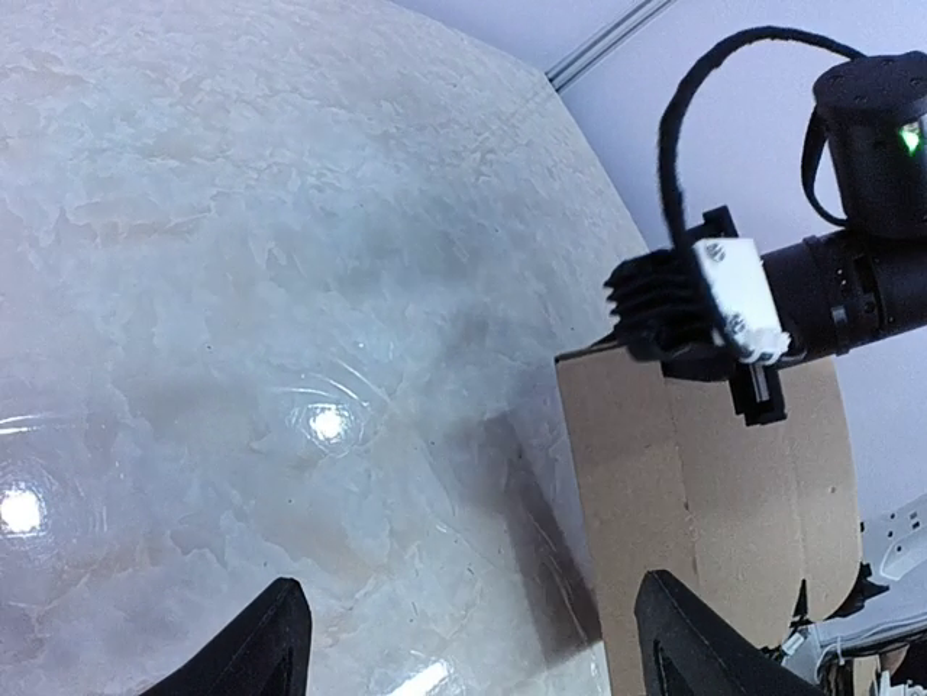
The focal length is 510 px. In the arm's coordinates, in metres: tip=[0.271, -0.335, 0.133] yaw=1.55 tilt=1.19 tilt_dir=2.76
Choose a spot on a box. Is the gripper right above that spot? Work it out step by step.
Box: pixel (732, 506)
Spot straight below the gripper: (263, 615)
Gap right in the image ≈ 0.212 m
Gap up in the image ≈ 0.054 m
Image right, in the arm's axes = (cos(yaw), sin(yaw)) = (cos(1.55), sin(1.55)) = (0.021, 1.000)
Image up, in the arm's axes = (-sin(yaw), cos(yaw)) = (-1.000, 0.021)
Move = gap right · image right + gap up · image up = 0.212 · (0.021, 1.000) + 0.054 · (-1.000, 0.021) = (-0.050, 0.213) m
Goal = tip + move = (0.271, -0.335) + (-0.050, 0.213) = (0.221, -0.122) m
Length of the move = √((-0.050)² + 0.213²) = 0.219 m
Lined up (within 0.02 m)? 0.219 ≥ 0.02, so no
